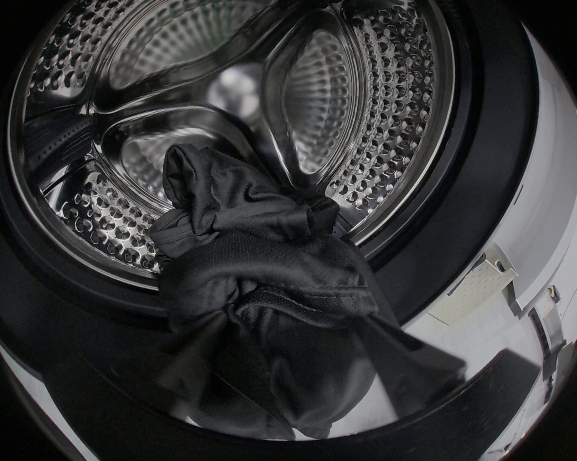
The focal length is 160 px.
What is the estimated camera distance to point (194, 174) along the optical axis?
11.1 cm

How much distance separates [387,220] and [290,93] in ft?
0.79

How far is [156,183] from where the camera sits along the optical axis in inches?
8.82

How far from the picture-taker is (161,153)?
19.8 cm

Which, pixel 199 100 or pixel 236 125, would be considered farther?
pixel 236 125

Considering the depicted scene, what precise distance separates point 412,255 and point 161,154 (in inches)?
14.00

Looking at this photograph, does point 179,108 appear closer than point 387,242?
No

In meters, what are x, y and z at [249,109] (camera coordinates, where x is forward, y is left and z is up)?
(0.195, 0.059, 0.181)

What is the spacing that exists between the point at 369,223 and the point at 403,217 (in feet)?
0.11

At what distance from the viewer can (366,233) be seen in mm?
136

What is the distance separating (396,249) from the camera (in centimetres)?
11.4

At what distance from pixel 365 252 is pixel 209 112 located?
0.895 feet

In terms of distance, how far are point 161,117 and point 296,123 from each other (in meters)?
0.22

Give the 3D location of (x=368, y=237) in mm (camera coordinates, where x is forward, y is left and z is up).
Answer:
(133, -74, -7)

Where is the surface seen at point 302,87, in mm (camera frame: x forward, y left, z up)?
(197, -23, 232)

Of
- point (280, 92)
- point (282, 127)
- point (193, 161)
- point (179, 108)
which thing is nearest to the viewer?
point (193, 161)

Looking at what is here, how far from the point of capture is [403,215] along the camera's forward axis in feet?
0.39

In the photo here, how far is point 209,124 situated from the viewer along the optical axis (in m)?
0.20

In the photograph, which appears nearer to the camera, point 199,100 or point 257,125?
point 199,100

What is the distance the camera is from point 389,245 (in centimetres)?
11.9

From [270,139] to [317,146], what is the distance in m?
0.11

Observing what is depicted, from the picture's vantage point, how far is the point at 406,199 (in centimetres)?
11.9

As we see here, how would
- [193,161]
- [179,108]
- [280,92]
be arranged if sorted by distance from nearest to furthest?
[193,161] < [179,108] < [280,92]
